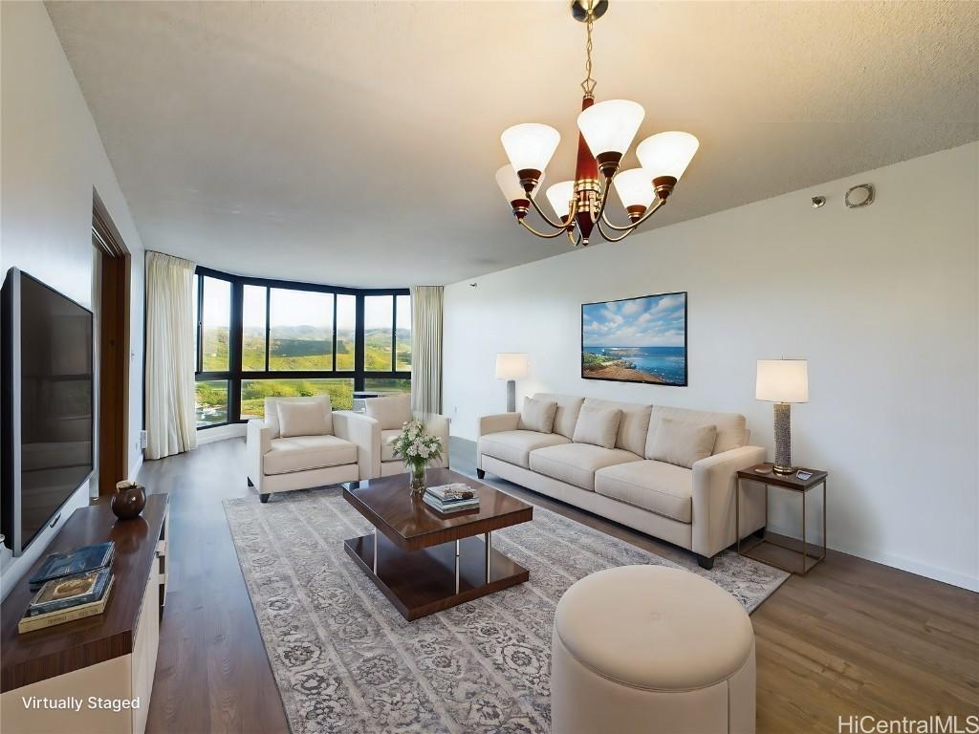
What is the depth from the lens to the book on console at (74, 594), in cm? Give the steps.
Edges: (30, 602), (111, 583)
Real size parallel to the image plane ~ 24.4 cm
Size in the image = sqrt((111 - 30)**2 + (602 - 583)**2) = 83 px
Focal length ~ 460 px
Distance = focal length * real size / size in the image = 460 * 24.4 / 83 = 135.2 cm
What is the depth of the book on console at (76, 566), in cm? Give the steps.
Edges: (31, 577), (114, 549)
Real size parallel to the image plane ~ 28.9 cm
Size in the image = sqrt((114 - 31)**2 + (577 - 549)**2) = 88 px
Distance = focal length * real size / size in the image = 460 * 28.9 / 88 = 151.1 cm
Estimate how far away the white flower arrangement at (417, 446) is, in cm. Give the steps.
Edges: (402, 427), (441, 461)
Real size parallel to the image plane ~ 32.6 cm
Size in the image = sqrt((441 - 402)**2 + (461 - 427)**2) = 52 px
Distance = focal length * real size / size in the image = 460 * 32.6 / 52 = 288.4 cm
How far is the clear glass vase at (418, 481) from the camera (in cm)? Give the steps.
Edges: (418, 464), (416, 494)
Real size parallel to the image plane ~ 19.0 cm
Size in the image = sqrt((418 - 416)**2 + (494 - 464)**2) = 30 px
Distance = focal length * real size / size in the image = 460 * 19.0 / 30 = 291.3 cm
